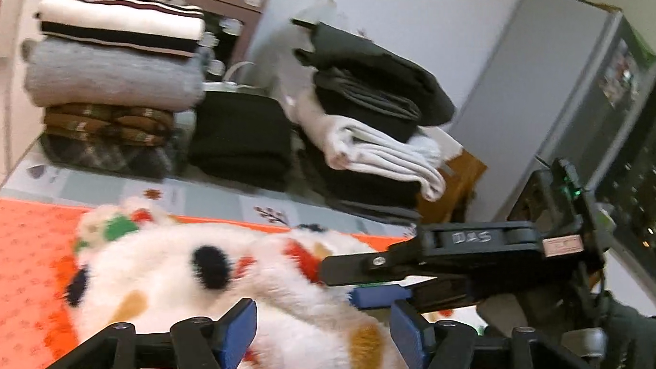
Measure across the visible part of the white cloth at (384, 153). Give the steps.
Actual span ≈ 34.0 cm
Edge pixels: (296, 118), (442, 176)
Span in the image = √((442 - 296)² + (176 - 118)²) = 157 px
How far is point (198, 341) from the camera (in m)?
0.09
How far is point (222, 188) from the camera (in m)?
0.60
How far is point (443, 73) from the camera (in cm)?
141.0
